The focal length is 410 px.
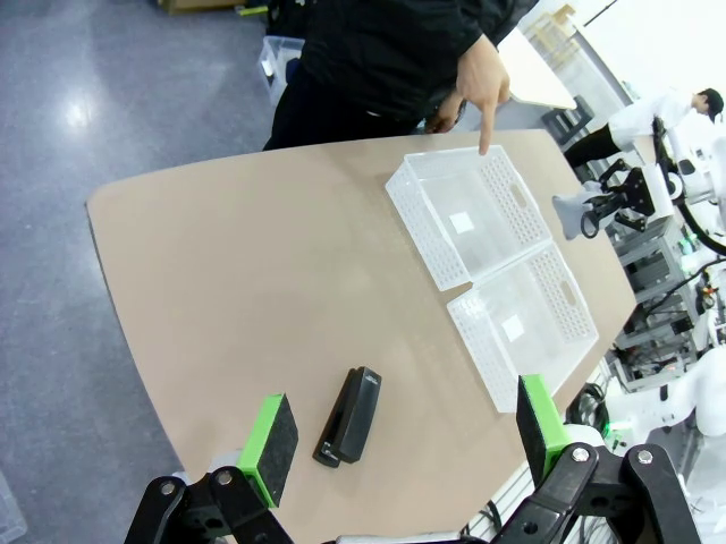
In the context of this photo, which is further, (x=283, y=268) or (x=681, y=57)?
(x=681, y=57)

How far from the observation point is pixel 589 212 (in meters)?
0.53

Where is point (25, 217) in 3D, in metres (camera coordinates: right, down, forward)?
(-1.156, -0.210, 1.058)

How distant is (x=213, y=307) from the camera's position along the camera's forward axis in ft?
1.44

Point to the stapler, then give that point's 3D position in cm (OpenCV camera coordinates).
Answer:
(349, 416), at (-1.5, 14.7, 42.2)

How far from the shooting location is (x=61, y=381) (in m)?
0.98

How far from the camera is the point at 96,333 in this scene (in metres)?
1.09

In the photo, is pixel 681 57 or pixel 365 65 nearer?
pixel 365 65

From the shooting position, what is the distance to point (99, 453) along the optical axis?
965 millimetres

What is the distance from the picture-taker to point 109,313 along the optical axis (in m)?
1.13

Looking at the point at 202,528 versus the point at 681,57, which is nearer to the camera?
the point at 202,528

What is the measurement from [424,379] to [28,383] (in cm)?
116.6

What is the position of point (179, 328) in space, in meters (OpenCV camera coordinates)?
(-0.198, 0.054, 0.411)

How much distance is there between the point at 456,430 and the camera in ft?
1.80

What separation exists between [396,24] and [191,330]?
21.22 inches

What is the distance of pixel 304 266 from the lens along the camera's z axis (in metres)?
0.52

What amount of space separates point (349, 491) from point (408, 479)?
8.6 cm

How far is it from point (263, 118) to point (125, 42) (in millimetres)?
814
